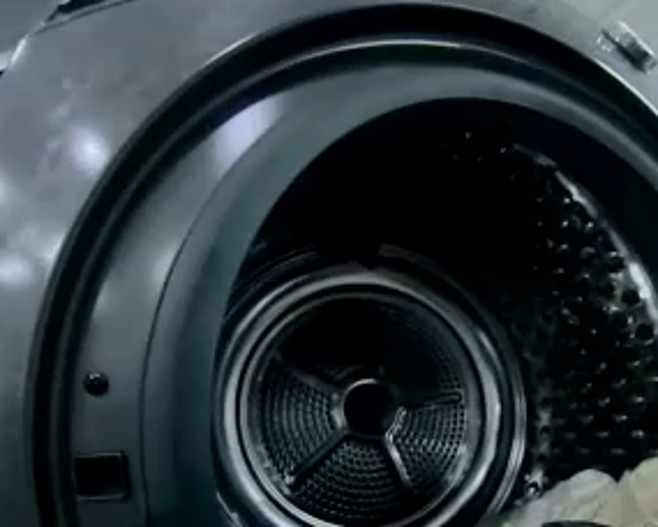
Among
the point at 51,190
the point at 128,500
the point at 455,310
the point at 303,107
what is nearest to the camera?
the point at 128,500

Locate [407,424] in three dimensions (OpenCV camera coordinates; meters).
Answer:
(0.136, 0.271, 0.544)

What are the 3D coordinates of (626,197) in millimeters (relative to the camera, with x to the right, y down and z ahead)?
(235, -67, 237)

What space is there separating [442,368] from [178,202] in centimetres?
57.3

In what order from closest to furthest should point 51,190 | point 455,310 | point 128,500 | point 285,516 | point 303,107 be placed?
point 128,500
point 51,190
point 303,107
point 285,516
point 455,310

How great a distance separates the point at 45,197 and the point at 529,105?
25.2cm

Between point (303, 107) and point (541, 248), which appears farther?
point (541, 248)

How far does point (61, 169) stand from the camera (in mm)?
120

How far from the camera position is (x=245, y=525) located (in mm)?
408

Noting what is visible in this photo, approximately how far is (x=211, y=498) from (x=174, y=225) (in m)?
0.095

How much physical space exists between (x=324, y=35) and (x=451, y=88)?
7.2 cm

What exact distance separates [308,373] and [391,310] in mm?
188

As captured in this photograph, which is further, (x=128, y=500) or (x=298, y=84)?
(x=298, y=84)

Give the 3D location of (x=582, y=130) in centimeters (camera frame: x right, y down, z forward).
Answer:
(16.5, -9.7, 20.6)

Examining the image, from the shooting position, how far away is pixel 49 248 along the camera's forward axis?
10.6 centimetres

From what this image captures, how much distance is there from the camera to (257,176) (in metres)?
0.138

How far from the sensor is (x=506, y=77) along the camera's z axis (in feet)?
0.664

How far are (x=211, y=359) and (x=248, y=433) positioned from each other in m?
0.474

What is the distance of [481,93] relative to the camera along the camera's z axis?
0.193m

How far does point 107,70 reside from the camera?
0.145 m

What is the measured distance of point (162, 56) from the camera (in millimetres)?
148

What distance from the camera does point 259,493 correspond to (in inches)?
17.91

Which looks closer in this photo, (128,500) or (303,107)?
(128,500)
